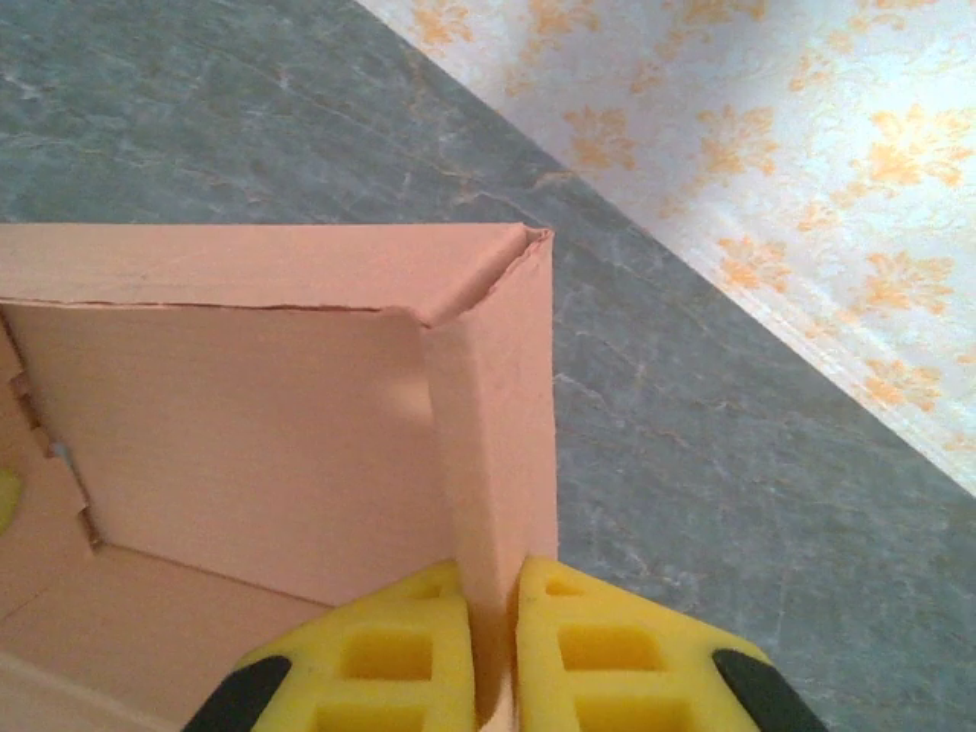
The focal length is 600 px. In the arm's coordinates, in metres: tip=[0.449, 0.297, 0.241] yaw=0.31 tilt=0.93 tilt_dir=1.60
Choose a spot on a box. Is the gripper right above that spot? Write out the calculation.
Box: at (496, 459)
Going straight down, the gripper lands at: (336, 616)
Offset right in the image ≈ -0.008 m (measured parallel to the ground, though from here the point appears right of the landing spot)
Offset up in the image ≈ 0.013 m
Image right, in the arm's axes = (cos(yaw), sin(yaw)) = (cos(0.31), sin(0.31)) = (0.952, 0.305)
Image up, in the arm's axes = (-sin(yaw), cos(yaw)) = (-0.305, 0.952)
Move = offset right × image right + offset up × image up = -0.008 × (0.952, 0.305) + 0.013 × (-0.305, 0.952) = (-0.012, 0.010) m
Goal = tip + move = (0.449, 0.297) + (-0.012, 0.010) = (0.437, 0.307) m
Length of the move = √((-0.012)² + 0.010²) = 0.016 m
Lined up (within 0.02 m)? 0.016 < 0.02, so yes
